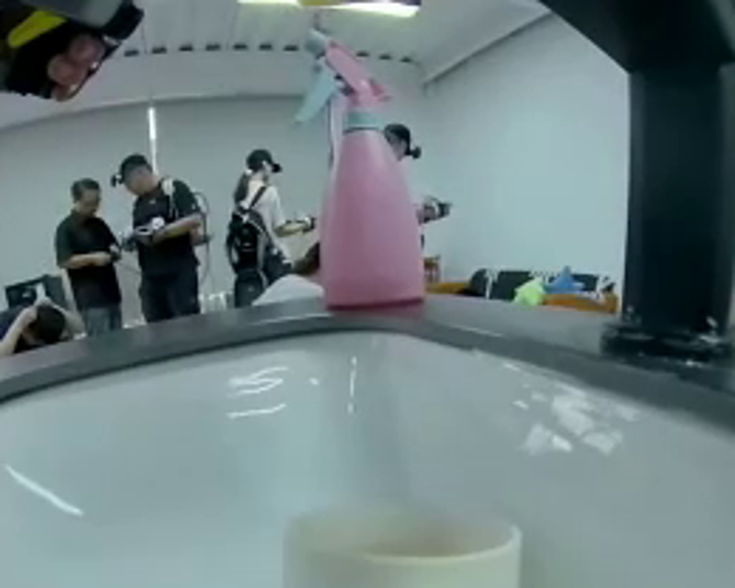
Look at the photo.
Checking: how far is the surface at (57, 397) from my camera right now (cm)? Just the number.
24.8

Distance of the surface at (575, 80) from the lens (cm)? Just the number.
294.2

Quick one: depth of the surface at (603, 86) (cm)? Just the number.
272.9

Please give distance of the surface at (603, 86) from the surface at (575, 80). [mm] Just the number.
264

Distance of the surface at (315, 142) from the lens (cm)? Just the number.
456.0

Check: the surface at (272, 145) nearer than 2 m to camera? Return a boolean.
False

